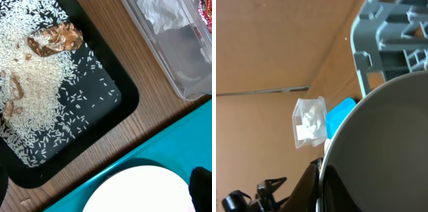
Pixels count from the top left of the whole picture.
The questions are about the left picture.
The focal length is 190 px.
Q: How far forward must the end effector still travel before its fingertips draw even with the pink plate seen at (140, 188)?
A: ~132 mm
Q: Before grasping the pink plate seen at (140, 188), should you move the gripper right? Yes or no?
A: yes
